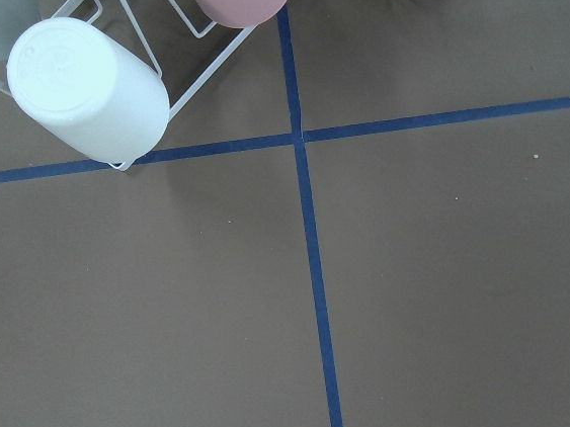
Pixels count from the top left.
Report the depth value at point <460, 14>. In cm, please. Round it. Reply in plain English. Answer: Somewhere near 41 cm.
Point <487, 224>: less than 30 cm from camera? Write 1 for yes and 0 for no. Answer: 0
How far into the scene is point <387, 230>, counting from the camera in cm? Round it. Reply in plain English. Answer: Looks like 40 cm.
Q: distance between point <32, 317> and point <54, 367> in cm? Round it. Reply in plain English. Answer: About 5 cm, straight-line.
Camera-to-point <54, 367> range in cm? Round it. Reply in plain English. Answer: It's roughly 40 cm from the lens.
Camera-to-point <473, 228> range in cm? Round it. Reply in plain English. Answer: Roughly 40 cm from the viewpoint.
